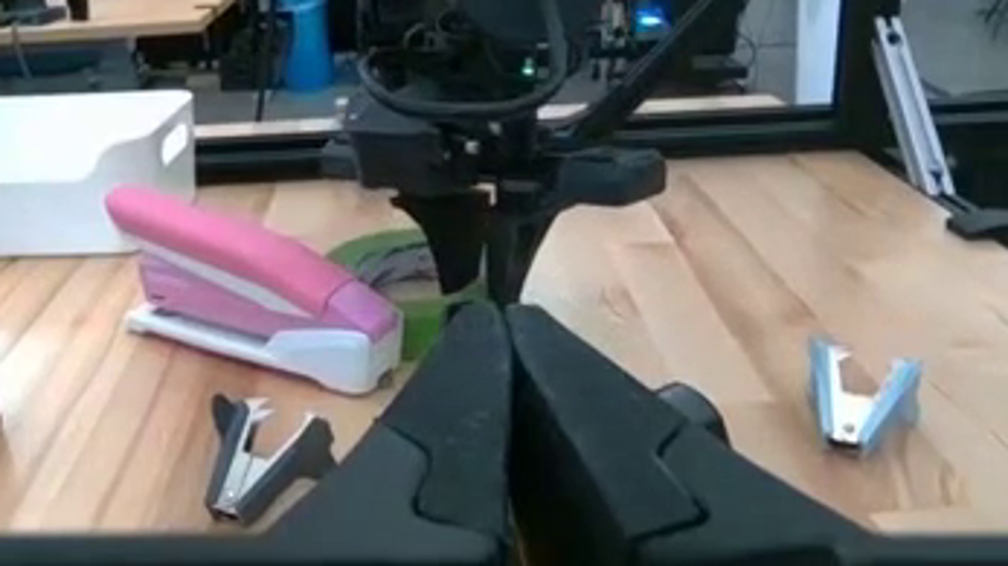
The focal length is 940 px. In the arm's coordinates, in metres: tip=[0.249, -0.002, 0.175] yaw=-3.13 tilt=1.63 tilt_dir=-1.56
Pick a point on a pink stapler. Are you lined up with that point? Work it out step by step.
Pink stapler: at (257, 300)
Going straight down, the gripper lands: below the image
Gap right in the image ≈ -0.100 m
Gap up in the image ≈ 0.338 m
Image right, in the arm's axes = (cos(yaw), sin(yaw)) = (cos(-3.13), sin(-3.13)) = (-1.000, -0.012)
Image up, in the arm's axes = (-sin(yaw), cos(yaw)) = (0.012, -1.000)
Move = gap right × image right + gap up × image up = -0.100 × (-1.000, -0.012) + 0.338 × (0.012, -1.000) = (0.104, -0.337) m
Target = tip + move = (0.249, -0.002) + (0.104, -0.337) = (0.353, -0.339) m
Length of the move = √(0.104² + (-0.337)²) = 0.353 m
Lined up (within 0.02 m)? 0.353 ≥ 0.02, so no
